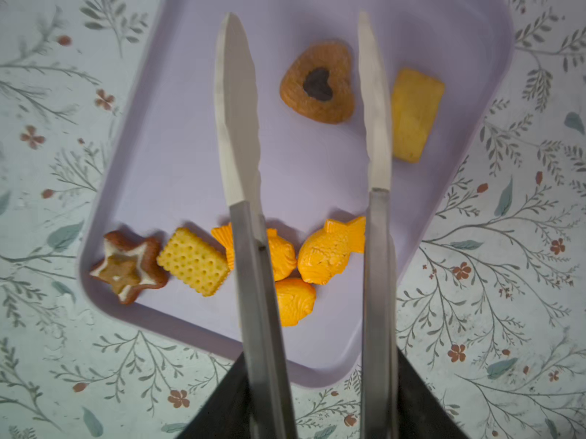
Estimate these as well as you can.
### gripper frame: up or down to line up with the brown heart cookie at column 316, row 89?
up

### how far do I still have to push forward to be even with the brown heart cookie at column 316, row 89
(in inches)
4.9 inches

